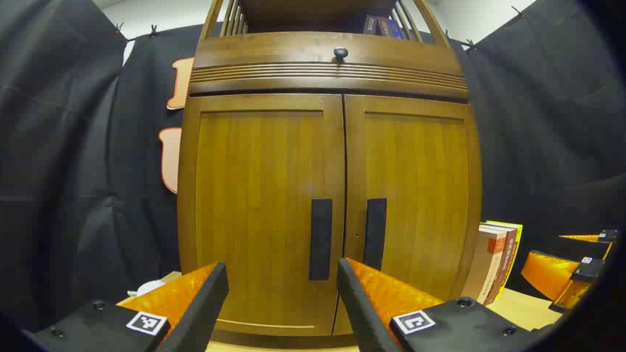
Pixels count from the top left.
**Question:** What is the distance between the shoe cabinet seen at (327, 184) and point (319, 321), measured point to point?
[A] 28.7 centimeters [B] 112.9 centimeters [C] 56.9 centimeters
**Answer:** [A] 28.7 centimeters

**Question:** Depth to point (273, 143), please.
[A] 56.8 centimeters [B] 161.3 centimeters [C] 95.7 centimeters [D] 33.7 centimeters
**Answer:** [D] 33.7 centimeters

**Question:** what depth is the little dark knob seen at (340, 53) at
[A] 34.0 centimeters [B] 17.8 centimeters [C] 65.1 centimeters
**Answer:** [A] 34.0 centimeters

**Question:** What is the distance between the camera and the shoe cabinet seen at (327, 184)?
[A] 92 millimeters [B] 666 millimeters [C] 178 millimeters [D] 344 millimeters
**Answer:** [D] 344 millimeters

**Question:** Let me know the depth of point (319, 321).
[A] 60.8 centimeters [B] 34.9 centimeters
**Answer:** [B] 34.9 centimeters

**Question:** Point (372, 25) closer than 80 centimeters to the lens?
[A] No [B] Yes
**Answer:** [B] Yes

